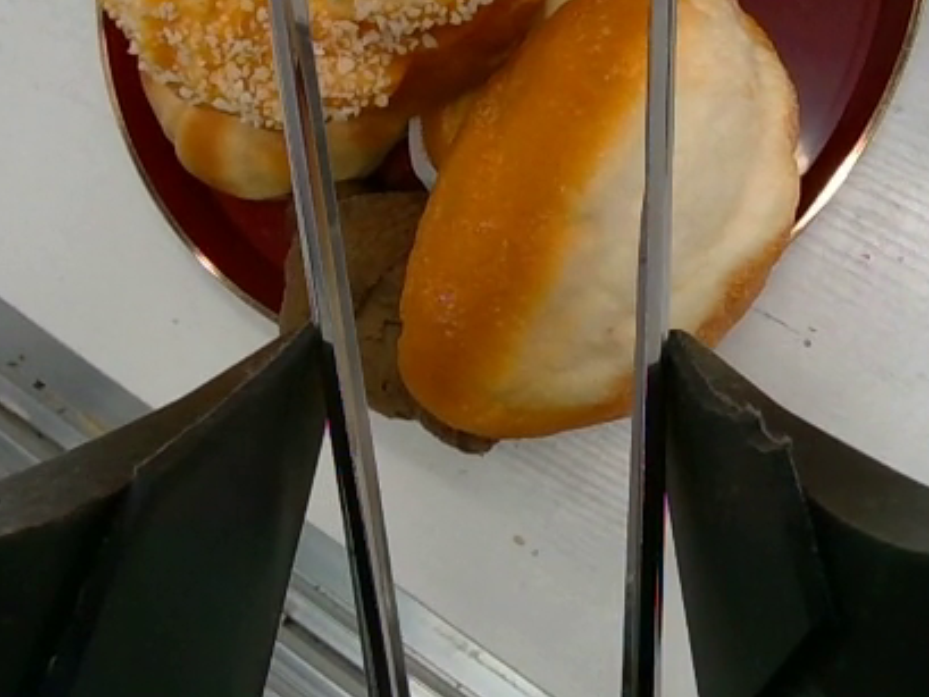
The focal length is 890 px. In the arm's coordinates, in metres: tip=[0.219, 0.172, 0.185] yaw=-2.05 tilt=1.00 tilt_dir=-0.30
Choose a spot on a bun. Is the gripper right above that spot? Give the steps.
Bun: at (519, 294)
Going straight down, the gripper lands at: (581, 344)
Gap right in the image ≈ -0.014 m
Gap up in the image ≈ 0.012 m
Image right, in the arm's axes = (cos(yaw), sin(yaw)) = (cos(-2.05), sin(-2.05)) = (-0.461, -0.887)
Image up, in the arm's axes = (-sin(yaw), cos(yaw)) = (0.887, -0.461)
Move = gap right × image right + gap up × image up = -0.014 × (-0.461, -0.887) + 0.012 × (0.887, -0.461) = (0.017, 0.007) m
Target = tip + move = (0.219, 0.172) + (0.017, 0.007) = (0.236, 0.179) m
Length of the move = √(0.017² + 0.007²) = 0.018 m
Lined up (within 0.02 m)? 0.018 < 0.02, so yes
